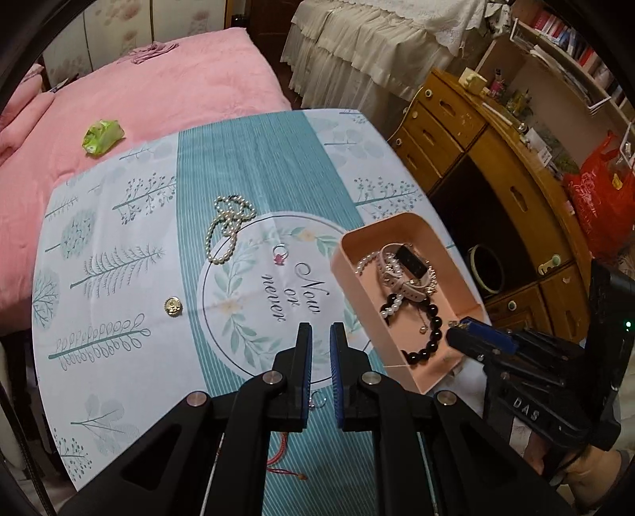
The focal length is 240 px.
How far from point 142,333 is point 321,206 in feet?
0.88

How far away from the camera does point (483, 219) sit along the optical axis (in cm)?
95.4

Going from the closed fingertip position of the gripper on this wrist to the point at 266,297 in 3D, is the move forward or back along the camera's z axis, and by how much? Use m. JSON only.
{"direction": "forward", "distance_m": 0.122}

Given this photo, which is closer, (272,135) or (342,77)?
(272,135)

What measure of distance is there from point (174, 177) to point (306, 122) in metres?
0.25

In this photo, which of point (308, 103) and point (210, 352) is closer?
point (210, 352)

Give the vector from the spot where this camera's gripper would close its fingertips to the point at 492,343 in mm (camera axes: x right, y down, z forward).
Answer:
(130, 20, 9)

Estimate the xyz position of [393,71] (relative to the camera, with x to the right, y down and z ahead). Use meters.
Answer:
(0.328, -0.836, 0.742)

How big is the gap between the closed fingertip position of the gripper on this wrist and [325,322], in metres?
0.12

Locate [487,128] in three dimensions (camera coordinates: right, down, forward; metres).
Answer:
(0.560, -0.459, 0.550)

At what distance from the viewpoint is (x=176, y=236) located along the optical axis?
0.26m

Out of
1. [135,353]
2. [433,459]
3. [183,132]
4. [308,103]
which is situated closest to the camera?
[433,459]

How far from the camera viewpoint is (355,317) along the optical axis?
0.26 metres

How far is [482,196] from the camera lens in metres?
0.88

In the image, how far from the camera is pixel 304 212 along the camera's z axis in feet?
0.99

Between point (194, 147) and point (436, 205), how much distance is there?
3.279 ft

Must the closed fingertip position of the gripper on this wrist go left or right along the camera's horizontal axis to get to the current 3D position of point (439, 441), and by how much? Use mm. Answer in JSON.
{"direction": "right", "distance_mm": 37}

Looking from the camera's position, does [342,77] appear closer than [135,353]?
No

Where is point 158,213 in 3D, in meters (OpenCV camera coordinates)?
(-0.206, -0.073, 0.265)

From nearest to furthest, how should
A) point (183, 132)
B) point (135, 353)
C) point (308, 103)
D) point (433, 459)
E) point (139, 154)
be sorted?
point (433, 459) → point (135, 353) → point (139, 154) → point (183, 132) → point (308, 103)

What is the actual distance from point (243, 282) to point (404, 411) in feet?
0.72

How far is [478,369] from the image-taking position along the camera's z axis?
0.862 ft

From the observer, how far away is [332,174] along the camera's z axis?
339mm

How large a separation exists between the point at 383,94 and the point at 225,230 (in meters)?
1.02

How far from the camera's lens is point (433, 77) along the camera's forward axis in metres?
0.64

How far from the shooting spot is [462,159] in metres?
0.70

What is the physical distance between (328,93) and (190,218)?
1.34m
